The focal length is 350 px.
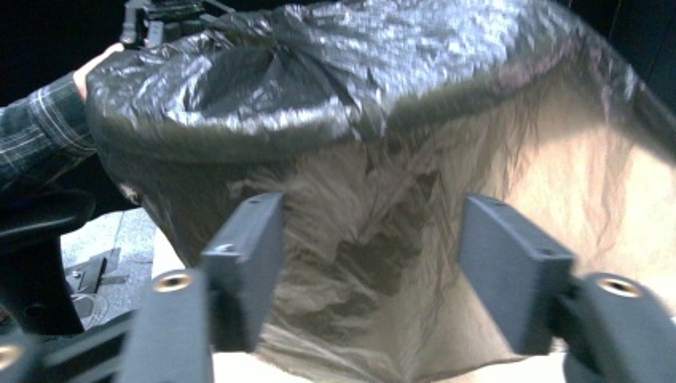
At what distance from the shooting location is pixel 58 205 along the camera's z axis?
0.433 meters

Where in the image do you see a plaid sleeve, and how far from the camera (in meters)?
[39,134], 0.383 meters

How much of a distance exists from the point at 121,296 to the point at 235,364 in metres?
1.192

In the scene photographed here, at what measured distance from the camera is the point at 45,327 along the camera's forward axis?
48.5cm

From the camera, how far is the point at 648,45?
1237 mm

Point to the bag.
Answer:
(319, 96)

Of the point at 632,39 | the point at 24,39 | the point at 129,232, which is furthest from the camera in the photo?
the point at 129,232

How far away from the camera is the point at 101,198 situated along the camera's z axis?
125.7 cm

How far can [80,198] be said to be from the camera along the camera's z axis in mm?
446

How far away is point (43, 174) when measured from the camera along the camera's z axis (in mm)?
405

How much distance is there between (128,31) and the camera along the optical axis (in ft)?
0.941

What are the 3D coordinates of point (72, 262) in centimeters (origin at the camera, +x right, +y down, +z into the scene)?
(-104.2, 28.0, 135.1)

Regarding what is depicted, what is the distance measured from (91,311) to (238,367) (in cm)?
116.8

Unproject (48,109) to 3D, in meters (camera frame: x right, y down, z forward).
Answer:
(-0.318, -0.090, 0.378)

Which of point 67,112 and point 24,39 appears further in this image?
point 24,39

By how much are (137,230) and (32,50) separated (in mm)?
778

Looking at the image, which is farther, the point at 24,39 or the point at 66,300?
the point at 24,39

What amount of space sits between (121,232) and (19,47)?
79.7 centimetres

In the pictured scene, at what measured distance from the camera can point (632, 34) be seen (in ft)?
4.110
